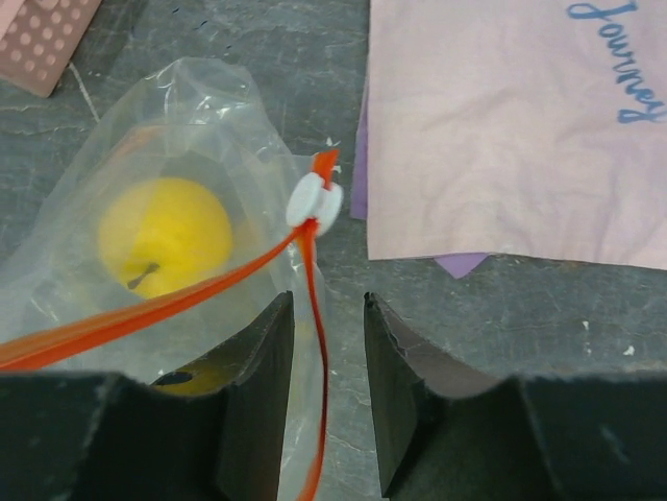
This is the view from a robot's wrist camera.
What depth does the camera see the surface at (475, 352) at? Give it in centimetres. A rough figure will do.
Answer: It's about 36 centimetres away.
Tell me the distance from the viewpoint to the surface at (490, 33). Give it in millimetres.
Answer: The depth is 349 millimetres.
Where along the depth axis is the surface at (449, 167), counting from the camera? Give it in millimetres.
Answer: Somewhere near 359 millimetres.
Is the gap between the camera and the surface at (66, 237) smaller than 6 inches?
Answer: No.
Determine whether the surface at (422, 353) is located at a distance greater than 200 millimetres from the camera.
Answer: No.
